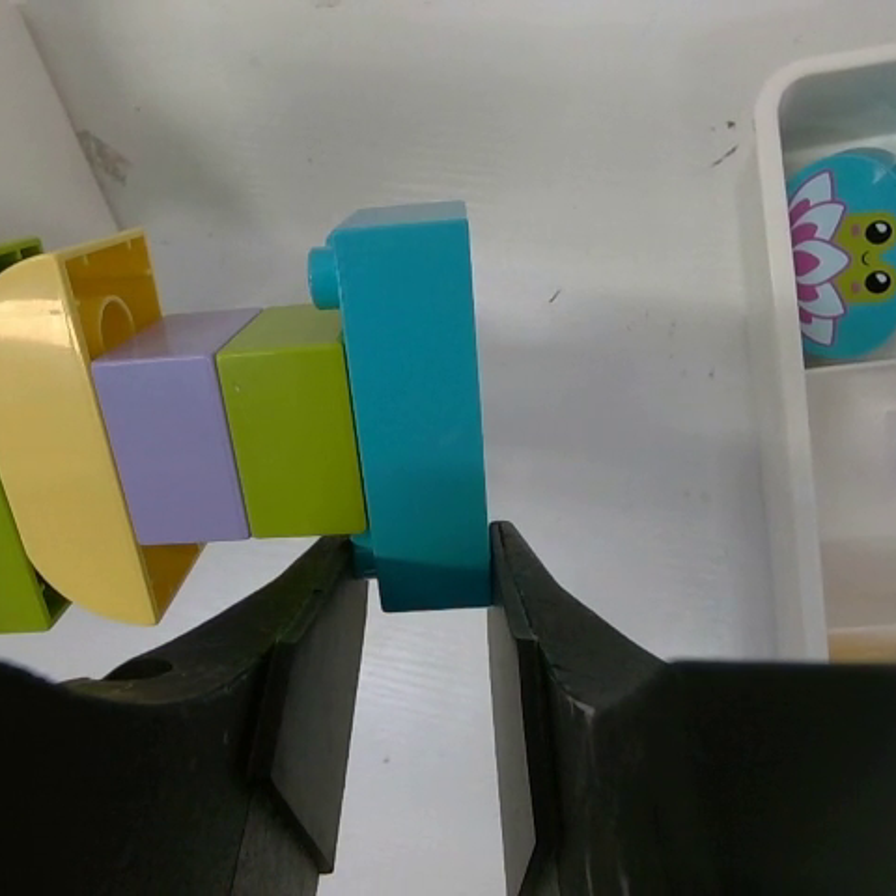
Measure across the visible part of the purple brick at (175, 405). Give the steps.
Actual span ~ 3.9 cm
Endpoints: (175, 316), (175, 542)
Span in the image = 542 - 316 = 226 px
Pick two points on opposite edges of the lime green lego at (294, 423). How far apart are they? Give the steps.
Actual span ~ 1.9 cm
Endpoints: (231, 432), (352, 415)
Span in the image = sqrt((352 - 231)**2 + (432 - 415)**2) = 122 px
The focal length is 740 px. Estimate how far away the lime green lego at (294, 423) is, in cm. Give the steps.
Depth = focal length * actual span / span in the image = 740 * 1.9 / 122 = 11.5 cm
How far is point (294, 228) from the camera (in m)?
0.302
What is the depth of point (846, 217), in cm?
22.4
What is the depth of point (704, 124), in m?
0.272
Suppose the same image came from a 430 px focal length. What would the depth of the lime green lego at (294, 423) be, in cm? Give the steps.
Depth = focal length * actual span / span in the image = 430 * 1.9 / 122 = 6.7 cm
